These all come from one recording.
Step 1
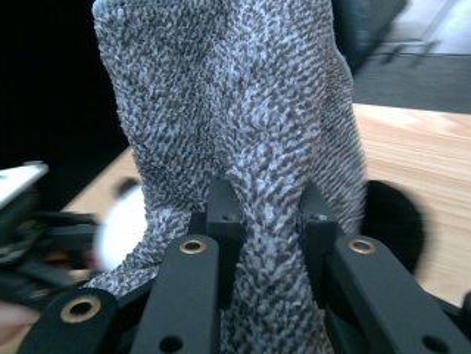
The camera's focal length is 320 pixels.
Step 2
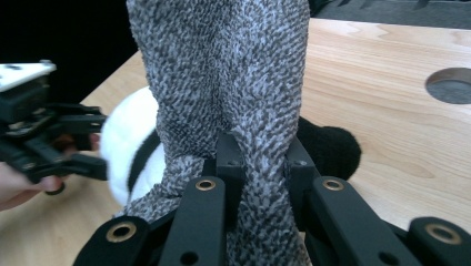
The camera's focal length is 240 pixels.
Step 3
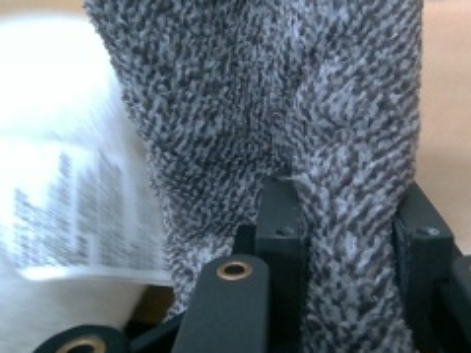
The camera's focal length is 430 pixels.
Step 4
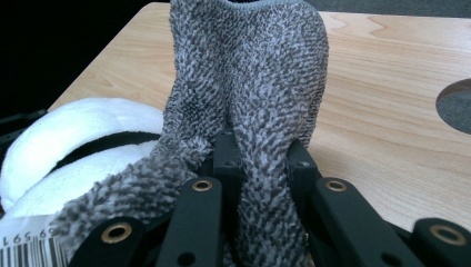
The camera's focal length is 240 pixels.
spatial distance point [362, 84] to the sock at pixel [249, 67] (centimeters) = 16.6
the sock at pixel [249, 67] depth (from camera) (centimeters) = 9.0
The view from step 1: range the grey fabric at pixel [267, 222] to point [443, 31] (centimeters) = 183.8
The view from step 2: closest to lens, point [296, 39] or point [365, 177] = point [296, 39]
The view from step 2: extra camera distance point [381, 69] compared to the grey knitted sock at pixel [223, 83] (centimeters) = 18.5
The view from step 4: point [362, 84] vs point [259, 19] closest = point [259, 19]
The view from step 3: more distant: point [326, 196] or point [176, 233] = point [176, 233]
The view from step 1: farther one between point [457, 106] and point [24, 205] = point [457, 106]
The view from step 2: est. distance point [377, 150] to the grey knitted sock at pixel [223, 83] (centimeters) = 19.6
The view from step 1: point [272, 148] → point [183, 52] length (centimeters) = 4.2
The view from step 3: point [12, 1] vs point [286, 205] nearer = point [286, 205]
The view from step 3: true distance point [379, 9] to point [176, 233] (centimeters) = 7.1
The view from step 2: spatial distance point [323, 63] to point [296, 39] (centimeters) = 26.0
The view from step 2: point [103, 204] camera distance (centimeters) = 31.3
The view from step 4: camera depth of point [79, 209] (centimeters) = 7.2
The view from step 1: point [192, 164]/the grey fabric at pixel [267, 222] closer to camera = grey fabric at pixel [267, 222]
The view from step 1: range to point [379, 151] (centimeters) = 34.2
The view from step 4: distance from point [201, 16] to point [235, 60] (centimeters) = 2.1
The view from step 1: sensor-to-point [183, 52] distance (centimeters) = 9.8
